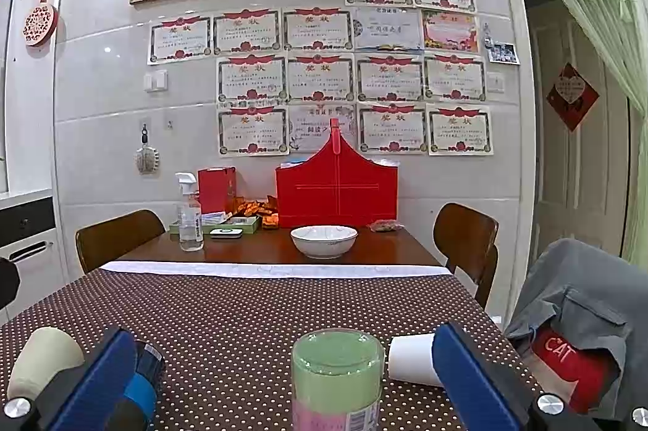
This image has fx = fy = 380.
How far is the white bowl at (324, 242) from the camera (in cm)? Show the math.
Real span ~ 14.8 cm
Edge pixels: (293, 242), (354, 242)
Span in the image = 354 - 293 = 61 px
Depth = focal length * real span / span in the image = 380 * 14.8 / 61 = 92.2 cm
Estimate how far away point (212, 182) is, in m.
1.356
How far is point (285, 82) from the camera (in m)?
1.408
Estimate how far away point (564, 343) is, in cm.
55.9
